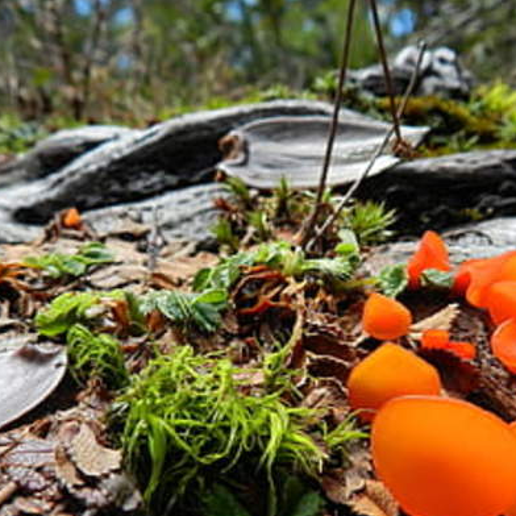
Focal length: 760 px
From the image, the width of the small green plant @ 212,427 is estimated at 1 inch.
